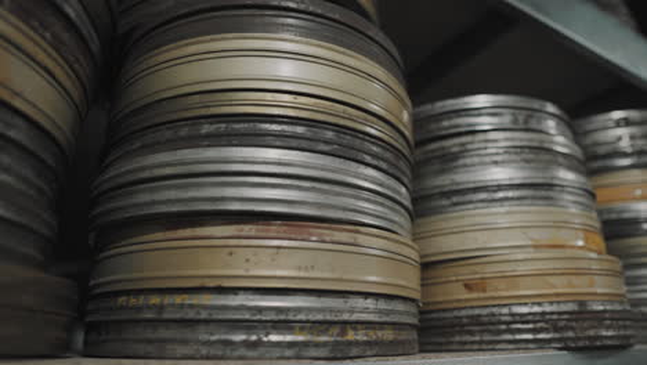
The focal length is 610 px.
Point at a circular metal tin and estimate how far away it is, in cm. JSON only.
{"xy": [259, 257], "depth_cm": 46.4}
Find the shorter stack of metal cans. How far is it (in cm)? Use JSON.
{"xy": [510, 231], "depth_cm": 65.4}
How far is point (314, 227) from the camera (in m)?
0.488
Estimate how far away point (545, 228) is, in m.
0.660
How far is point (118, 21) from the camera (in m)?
0.578
